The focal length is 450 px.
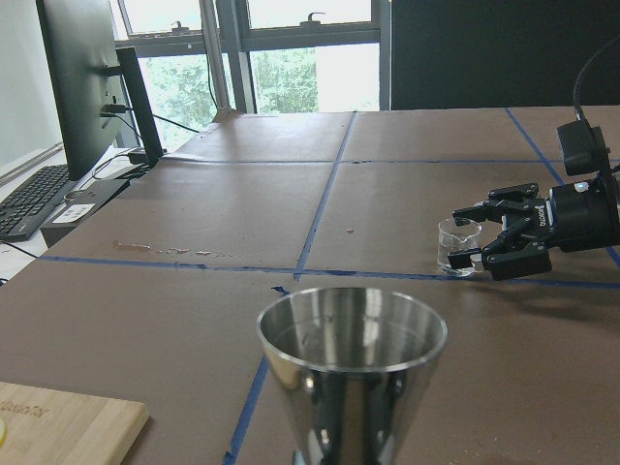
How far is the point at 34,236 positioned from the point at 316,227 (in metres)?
0.633

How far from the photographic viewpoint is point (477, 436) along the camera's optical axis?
1.195ft

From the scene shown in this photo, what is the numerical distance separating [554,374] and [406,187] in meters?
0.441

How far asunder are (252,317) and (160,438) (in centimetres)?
16.6

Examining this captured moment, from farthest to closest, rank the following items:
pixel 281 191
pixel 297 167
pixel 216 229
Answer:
pixel 297 167 → pixel 281 191 → pixel 216 229

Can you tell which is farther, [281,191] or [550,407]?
[281,191]

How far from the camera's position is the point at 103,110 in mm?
987

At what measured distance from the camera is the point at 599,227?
1.507ft

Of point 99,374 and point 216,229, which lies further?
point 216,229

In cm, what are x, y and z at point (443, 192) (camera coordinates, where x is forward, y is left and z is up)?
(76.9, -22.6, 7.3)

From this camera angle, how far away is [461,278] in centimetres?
55.0

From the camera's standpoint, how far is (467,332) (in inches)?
18.47

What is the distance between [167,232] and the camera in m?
0.710

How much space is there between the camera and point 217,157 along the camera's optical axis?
1.006 metres

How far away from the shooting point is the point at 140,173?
3.544 ft

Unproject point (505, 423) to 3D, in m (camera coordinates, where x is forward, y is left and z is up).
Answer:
(0.372, -0.161, -0.156)

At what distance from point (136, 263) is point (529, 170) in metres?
0.687

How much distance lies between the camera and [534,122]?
3.497ft

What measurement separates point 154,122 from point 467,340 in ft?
2.928

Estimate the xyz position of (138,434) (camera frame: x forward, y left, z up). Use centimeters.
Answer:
(38.5, 14.8, -17.1)

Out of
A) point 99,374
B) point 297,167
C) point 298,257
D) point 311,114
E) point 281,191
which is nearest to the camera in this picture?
point 99,374

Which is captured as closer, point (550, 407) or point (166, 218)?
point (550, 407)

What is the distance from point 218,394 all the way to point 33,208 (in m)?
0.850
